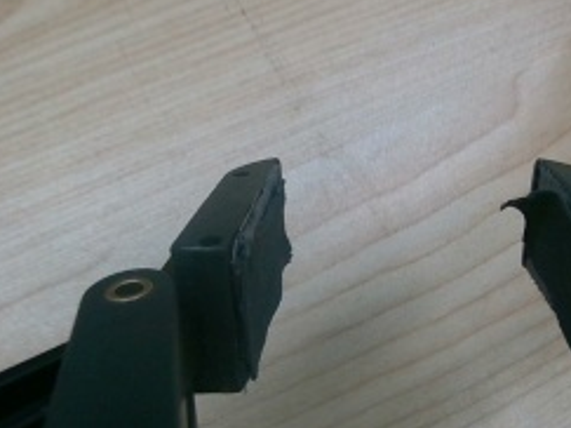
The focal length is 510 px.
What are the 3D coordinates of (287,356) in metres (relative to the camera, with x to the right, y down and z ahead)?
(0.001, 0.036, 0.130)

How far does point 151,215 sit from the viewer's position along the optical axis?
0.482 ft

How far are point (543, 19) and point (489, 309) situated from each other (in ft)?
0.34

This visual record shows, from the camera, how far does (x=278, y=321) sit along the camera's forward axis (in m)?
0.13

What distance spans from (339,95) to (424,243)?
0.05m

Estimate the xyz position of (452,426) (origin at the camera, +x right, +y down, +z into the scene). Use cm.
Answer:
(4.1, 5.2, 12.0)

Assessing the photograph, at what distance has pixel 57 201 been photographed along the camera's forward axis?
0.493 feet

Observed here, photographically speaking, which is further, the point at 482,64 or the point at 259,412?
the point at 482,64

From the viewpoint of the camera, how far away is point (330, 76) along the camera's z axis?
6.29 inches

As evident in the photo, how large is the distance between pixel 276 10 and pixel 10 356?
12.4 cm

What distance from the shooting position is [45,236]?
147mm

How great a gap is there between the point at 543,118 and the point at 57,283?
146 millimetres

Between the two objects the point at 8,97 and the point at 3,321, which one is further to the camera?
the point at 8,97

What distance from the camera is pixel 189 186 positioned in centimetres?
14.9

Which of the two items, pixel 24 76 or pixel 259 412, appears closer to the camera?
pixel 259 412

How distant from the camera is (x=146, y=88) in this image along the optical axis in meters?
0.16

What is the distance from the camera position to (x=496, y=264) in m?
0.13

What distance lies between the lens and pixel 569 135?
0.15 metres

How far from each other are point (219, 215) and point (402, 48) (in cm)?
10.4

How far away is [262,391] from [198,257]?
6.2cm

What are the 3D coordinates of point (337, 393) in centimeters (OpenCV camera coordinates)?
(1.3, 4.4, 12.6)
